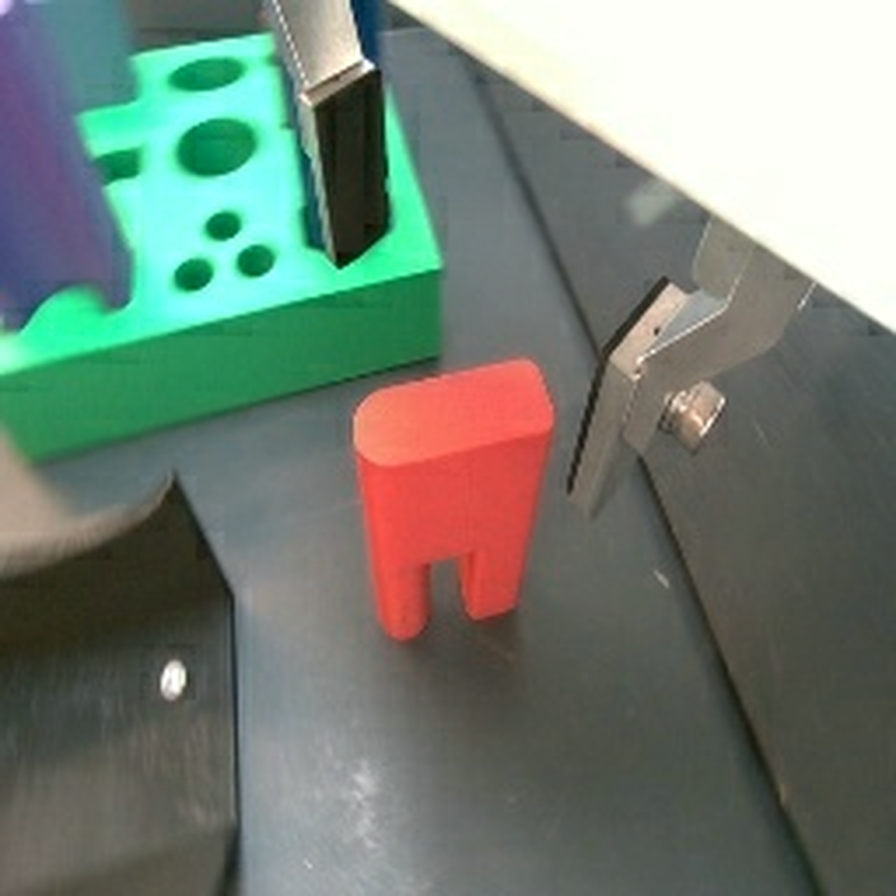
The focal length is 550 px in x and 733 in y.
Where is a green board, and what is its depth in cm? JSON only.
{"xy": [232, 306], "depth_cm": 26.8}
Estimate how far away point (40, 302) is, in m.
0.265
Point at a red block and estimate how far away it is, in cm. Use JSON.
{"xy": [453, 463], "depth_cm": 17.0}
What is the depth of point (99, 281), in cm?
25.7
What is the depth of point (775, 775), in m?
0.211
